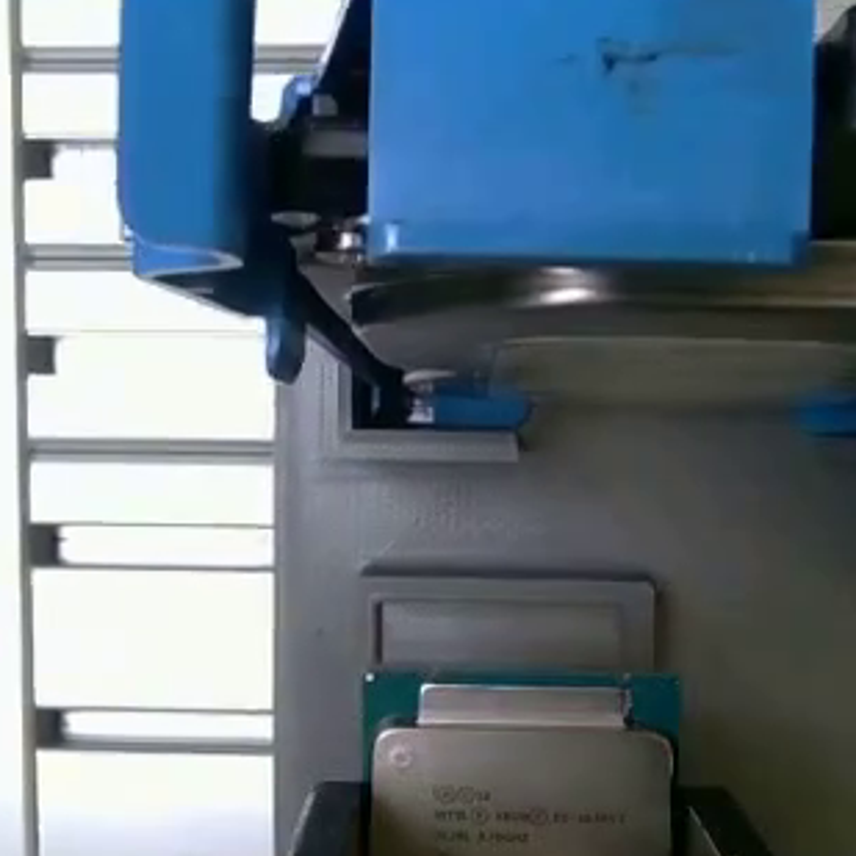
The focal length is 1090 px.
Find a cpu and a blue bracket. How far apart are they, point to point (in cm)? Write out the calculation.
Cpu: at (516, 851), depth ≈ 14.1 cm
Blue bracket: at (591, 95), depth ≈ 6.2 cm
Offset across the image ≈ 6.8 cm
Depth offset = 14.1 - 6.2 = 7.9 cm
Total distance = √(offset across the image² + depth offset²) = √(6.8² + 7.9²) = 10.4 cm
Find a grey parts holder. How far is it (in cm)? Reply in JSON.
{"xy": [851, 635], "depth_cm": 21.8}
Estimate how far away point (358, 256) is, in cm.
7.1
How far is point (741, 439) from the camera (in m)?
0.22
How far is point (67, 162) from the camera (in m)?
0.23
